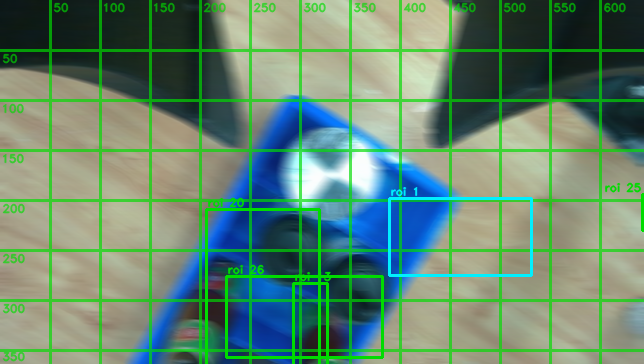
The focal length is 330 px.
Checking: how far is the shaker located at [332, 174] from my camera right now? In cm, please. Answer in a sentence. I'd say 23.5cm.
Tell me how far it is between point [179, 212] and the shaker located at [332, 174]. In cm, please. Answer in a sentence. The distance is about 23.6cm.
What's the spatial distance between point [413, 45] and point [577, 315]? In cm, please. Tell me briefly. Estimated: 44.4cm.
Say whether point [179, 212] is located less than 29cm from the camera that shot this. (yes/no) no
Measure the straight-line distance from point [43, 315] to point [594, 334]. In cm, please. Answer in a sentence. The distance is about 73.6cm.
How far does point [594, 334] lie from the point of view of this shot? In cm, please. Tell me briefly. About 47.2cm.
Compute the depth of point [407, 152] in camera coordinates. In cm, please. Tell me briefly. 40.3cm from the camera.
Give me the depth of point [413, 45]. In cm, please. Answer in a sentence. Its depth is about 38.5cm.
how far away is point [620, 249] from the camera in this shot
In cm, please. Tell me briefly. Maybe 45.6cm.
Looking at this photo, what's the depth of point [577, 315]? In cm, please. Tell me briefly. Roughly 46.4cm.
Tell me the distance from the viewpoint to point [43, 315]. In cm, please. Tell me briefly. 38.5cm or so.
